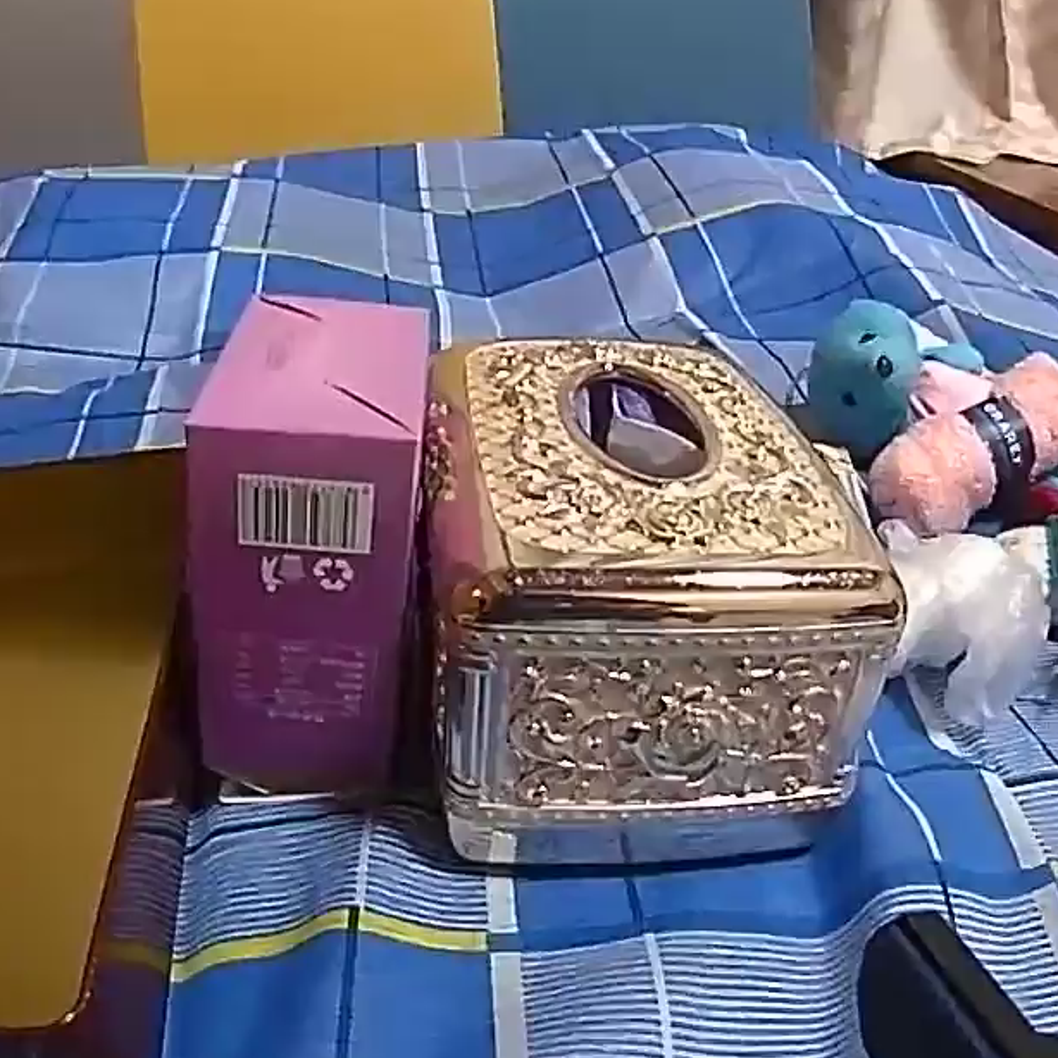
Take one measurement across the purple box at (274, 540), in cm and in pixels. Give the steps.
True size ≈ 5.9 cm
Edges: (189, 534), (412, 551)
Size in the image = sqrt((412 - 189)^2 + (551 - 534)^2) = 224 px
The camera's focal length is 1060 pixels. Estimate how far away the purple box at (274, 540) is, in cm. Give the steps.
Distance from the camera = focal length * true size / size in the image = 1060 * 5.9 / 224 = 27.9 cm
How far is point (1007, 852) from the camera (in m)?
0.280
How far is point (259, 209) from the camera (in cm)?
83.2
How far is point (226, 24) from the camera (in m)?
0.994
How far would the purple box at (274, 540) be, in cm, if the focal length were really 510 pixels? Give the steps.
Distance from the camera = focal length * true size / size in the image = 510 * 5.9 / 224 = 13.4 cm
